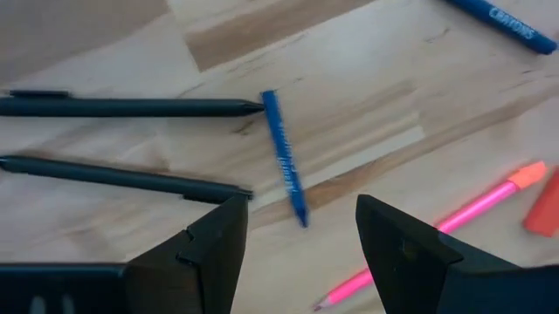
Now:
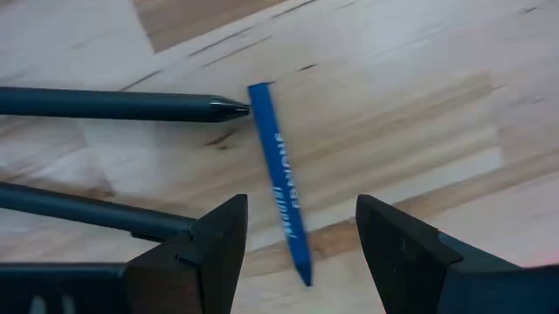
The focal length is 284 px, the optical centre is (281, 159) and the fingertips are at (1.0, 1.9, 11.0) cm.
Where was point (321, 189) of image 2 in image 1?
[311, 158]
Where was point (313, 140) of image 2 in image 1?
[304, 126]
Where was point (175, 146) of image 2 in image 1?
[212, 135]
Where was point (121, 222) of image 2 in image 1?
[176, 189]
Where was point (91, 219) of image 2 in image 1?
[156, 187]
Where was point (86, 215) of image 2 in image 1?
[153, 184]
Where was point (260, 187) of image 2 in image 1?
[270, 159]
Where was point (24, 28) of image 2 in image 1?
[111, 59]
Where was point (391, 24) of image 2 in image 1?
[349, 51]
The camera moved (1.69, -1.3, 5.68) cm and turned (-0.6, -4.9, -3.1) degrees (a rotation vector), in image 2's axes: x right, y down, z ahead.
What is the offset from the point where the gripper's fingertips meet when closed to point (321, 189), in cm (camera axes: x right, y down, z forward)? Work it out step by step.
In image 1: (311, 158)
Lens distortion: small
Corrected for the turn = (311, 158) rotated by (0.6, 4.9, 3.1) degrees = (336, 157)
Disparity in y = 157 - 189 = -32 px
Pixels from centre = 157 - 159 = -2 px
Depth = (focal length × move down - pixels from centre × move ahead) / disparity = (284 × (-1.3) - (-2) × 5.68) / (-32) = (-369.2 - (-11.36)) / (-32) = -357.84 / (-32) = 11.2 cm
Right of the camera = (x - centre x) × depth / focal length = (321 - 281) × 11.2 / 284 = 1.6 cm
Down from the camera = (y - centre y) × depth / focal length = (189 - 159) × 11.2 / 284 = 1.2 cm
Offset = (right, down, depth) - fingertips = (1.6, 1.2, 11.2) - (1.0, 1.9, 11.0) = (0.6, -0.7, 0.2) cm
Between the fingers? yes
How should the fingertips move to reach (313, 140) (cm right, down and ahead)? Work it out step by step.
In image 1: (304, 126)
Lens distortion: small
Corrected for the turn = (304, 126) rotated by (0.6, 4.9, 3.1) degrees = (331, 125)
Disparity in x = 331 - 313 = 18 px
Pixels from centre = 331 - 281 = 50 px
Depth = (focal length × move right - pixels from centre × move ahead) / disparity = (284 × 1.69 - 50 × 5.68) / 18 = (479.96 - 284) / 18 = 195.96 / 18 = 10.9 cm
Right of the camera = (x - centre x) × depth / focal length = (313 - 281) × 10.9 / 284 = 1.2 cm
Down from the camera = (y - centre y) × depth / focal length = (140 - 159) × 10.9 / 284 = -0.7 cm
Offset = (right, down, depth) - fingertips = (1.2, -0.7, 10.9) - (1.0, 1.9, 11.0) = (0.2, -2.6, -0.1) cm
Between the fingers? no
